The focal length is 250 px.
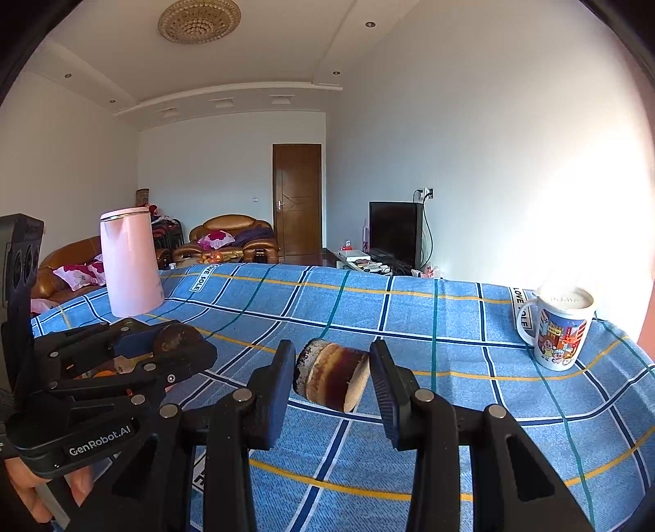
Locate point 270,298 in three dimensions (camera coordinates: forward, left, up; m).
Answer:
(0.434, 0.105, -0.029)

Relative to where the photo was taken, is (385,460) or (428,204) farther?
(428,204)

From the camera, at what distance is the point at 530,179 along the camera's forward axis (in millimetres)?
791

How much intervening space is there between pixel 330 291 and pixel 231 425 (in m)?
0.363

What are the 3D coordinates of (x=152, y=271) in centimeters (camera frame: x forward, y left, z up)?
(43.4, 37.4, 2.2)

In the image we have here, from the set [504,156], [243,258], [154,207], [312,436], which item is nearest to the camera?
[312,436]

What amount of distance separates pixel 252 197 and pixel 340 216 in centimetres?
159.2

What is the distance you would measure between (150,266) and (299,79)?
366.8 cm

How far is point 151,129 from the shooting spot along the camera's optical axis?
3.066m

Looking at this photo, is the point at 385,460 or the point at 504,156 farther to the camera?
the point at 504,156

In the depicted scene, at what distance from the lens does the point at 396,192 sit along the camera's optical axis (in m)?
2.043

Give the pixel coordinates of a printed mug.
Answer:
(559, 327)

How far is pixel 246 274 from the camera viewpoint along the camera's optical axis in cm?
48.9

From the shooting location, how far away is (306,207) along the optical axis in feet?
14.451

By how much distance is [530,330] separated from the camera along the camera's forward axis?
28.2 centimetres

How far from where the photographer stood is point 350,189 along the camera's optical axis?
316.1 centimetres

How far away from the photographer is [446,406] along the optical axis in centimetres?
6.9

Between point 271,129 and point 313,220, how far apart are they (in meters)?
1.891
